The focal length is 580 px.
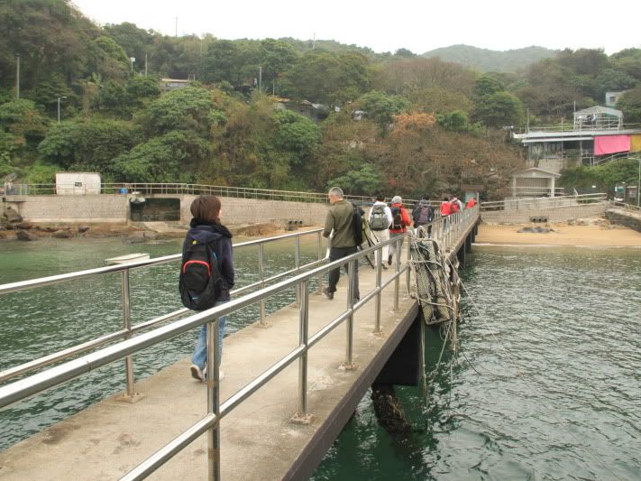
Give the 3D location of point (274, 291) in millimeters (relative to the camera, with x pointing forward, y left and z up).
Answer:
(3942, 309, -340)

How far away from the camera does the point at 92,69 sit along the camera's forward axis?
63.1 meters

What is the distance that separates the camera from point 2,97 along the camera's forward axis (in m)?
53.1

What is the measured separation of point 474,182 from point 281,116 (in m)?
17.0

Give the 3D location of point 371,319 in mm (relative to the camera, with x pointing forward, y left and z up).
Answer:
(8223, -725, -1118)

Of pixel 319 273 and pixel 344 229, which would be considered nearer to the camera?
pixel 319 273

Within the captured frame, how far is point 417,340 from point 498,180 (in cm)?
3955

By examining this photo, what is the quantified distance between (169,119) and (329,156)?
43.1 ft

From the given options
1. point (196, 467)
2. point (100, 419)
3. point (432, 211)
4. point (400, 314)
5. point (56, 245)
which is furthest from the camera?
point (56, 245)

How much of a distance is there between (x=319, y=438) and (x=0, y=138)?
174 ft

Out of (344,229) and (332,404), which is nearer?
(332,404)

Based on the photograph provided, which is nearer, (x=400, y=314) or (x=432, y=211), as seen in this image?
(x=400, y=314)

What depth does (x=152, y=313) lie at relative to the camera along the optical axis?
49.4ft

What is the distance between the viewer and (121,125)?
4880cm

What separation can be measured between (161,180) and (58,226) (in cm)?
848

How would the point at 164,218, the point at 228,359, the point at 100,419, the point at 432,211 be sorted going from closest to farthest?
the point at 100,419, the point at 228,359, the point at 432,211, the point at 164,218

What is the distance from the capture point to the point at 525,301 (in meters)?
17.6

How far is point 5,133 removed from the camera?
49.9 m

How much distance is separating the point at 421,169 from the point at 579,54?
47.0 meters

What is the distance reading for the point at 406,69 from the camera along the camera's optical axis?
6584 centimetres

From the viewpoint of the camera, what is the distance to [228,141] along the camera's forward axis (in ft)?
158

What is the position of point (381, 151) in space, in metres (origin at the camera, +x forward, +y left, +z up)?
(46.86, -4.93, 7.17)

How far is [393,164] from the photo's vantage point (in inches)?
1827
